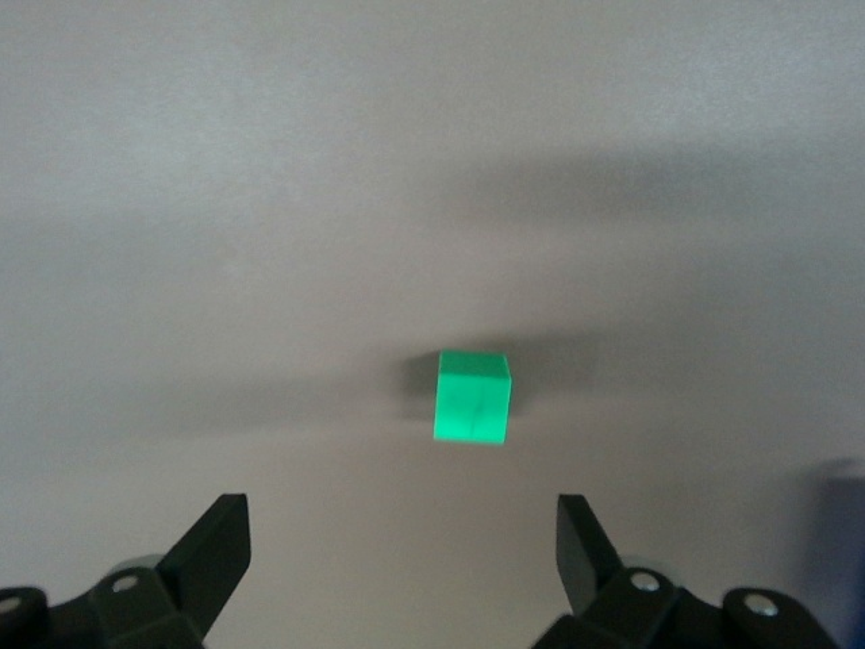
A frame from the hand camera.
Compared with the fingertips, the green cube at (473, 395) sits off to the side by 3 cm to the right.
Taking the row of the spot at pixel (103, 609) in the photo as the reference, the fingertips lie above it.
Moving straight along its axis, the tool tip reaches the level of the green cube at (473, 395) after 8 cm.
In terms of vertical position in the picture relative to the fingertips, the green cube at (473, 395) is further up.
